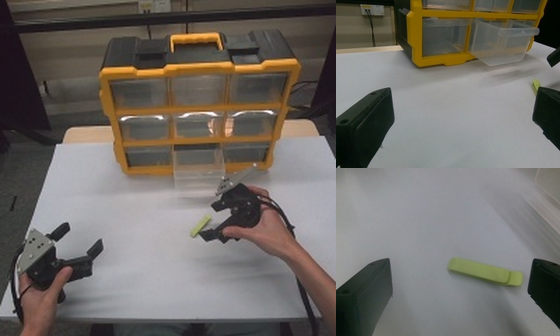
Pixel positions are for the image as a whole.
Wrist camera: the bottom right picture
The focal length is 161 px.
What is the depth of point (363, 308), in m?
0.065
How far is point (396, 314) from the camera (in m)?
0.151
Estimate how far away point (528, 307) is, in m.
0.134
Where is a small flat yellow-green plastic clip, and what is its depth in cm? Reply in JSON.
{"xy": [485, 271], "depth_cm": 14.5}
